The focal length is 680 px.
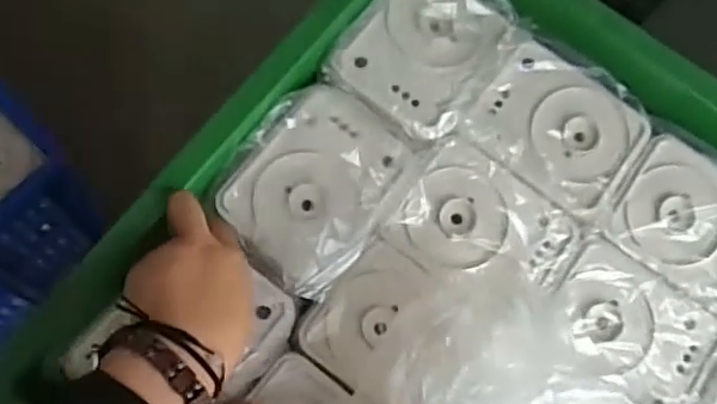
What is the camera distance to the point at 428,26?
51.8 centimetres

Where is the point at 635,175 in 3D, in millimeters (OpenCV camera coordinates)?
(202, -19, 507)

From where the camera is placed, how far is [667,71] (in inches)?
20.75

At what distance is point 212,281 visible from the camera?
376 mm

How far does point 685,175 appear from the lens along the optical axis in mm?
508

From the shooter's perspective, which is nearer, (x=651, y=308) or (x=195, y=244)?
(x=195, y=244)

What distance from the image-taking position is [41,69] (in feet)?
4.47

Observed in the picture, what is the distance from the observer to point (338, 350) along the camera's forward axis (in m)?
0.45

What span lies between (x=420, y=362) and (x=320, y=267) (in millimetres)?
98

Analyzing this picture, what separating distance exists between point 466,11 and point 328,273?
22.4cm

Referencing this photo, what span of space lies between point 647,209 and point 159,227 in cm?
34.3

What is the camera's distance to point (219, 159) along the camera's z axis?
0.46 meters

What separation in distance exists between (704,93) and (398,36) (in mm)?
233

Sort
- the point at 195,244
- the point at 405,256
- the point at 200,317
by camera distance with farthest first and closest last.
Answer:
the point at 405,256 → the point at 195,244 → the point at 200,317

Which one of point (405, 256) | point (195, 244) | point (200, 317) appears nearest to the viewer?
point (200, 317)

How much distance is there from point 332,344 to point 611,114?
0.27m

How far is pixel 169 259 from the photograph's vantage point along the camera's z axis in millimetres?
382

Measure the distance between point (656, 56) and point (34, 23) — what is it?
121.1cm

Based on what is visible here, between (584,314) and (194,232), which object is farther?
(584,314)

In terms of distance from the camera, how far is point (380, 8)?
51.4 centimetres

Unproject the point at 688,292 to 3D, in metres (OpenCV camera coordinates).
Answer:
(0.236, 0.065, 0.489)

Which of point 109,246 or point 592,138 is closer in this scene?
point 109,246

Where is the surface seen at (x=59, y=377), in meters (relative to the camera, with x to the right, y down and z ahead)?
(-0.176, 0.103, 0.392)
